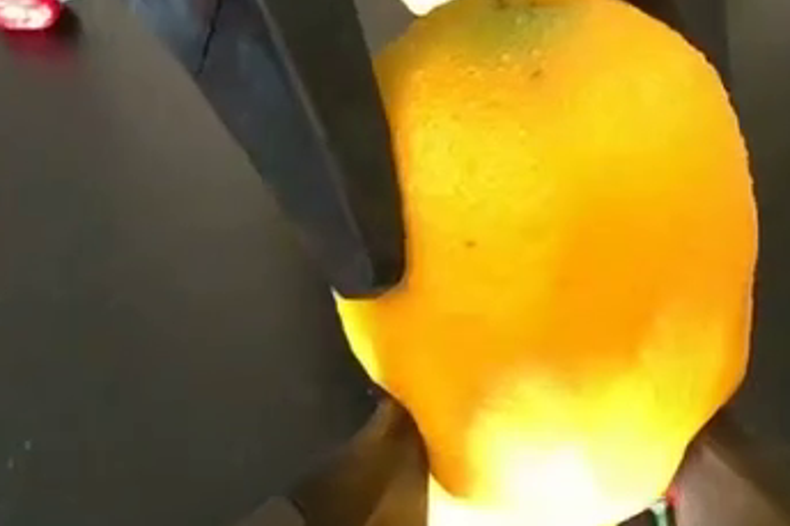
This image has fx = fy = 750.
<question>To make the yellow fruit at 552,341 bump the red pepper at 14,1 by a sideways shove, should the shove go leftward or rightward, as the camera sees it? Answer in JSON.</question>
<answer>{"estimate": "leftward"}</answer>
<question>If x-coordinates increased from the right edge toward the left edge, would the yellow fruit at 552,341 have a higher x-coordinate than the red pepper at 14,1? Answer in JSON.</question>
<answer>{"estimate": "no"}</answer>
